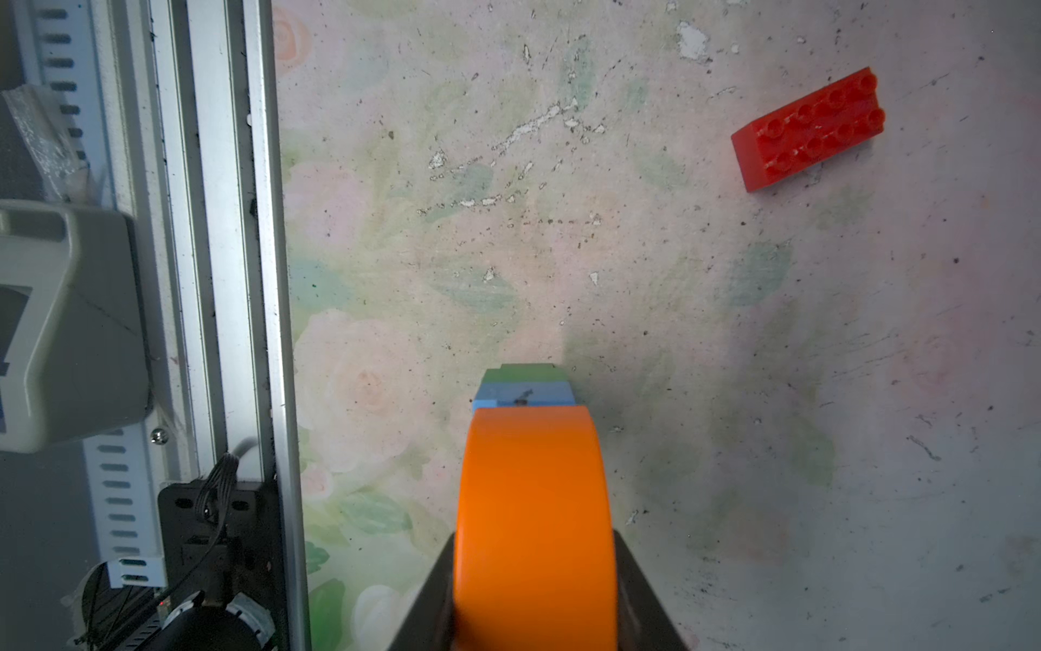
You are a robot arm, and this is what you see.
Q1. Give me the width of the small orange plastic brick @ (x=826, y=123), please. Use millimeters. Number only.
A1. 32

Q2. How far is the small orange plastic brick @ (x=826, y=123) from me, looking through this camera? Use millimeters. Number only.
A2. 193

